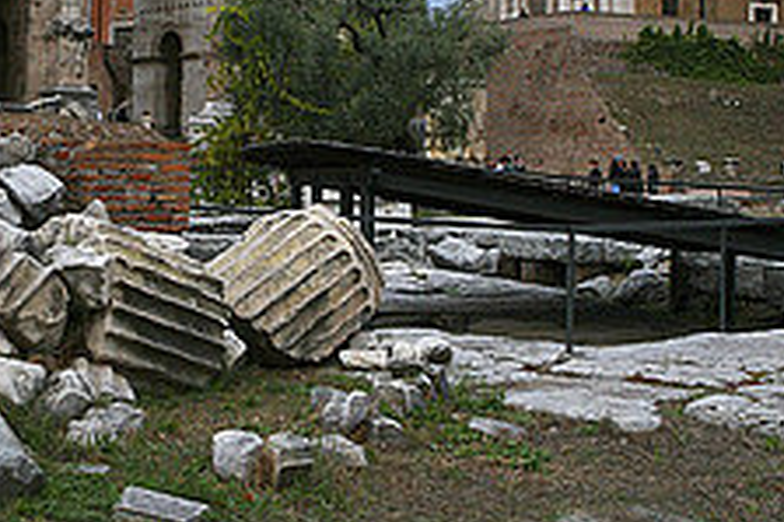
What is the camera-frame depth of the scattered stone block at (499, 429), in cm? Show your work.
Edges: (466, 422), (525, 436)
Actual span across the line of sight ≈ 25.6 cm
Apparent span = sqrt((525 - 466)^2 + (436 - 422)^2) = 61 px
Focal length ≈ 1490 px
Depth = focal length * actual span / apparent span = 1490 * 25.6 / 61 = 625.3 cm
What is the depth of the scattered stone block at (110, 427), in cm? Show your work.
Edges: (65, 438), (145, 413)
Actual span across the line of sight ≈ 34.5 cm
Apparent span = sqrt((145 - 65)^2 + (438 - 413)^2) = 84 px
Depth = focal length * actual span / apparent span = 1490 * 34.5 / 84 = 612.0 cm
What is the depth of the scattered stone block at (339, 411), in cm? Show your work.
Edges: (311, 411), (376, 411)
Actual span across the line of sight ≈ 27.2 cm
Apparent span = 376 - 311 = 65 px
Depth = focal length * actual span / apparent span = 1490 * 27.2 / 65 = 623.5 cm
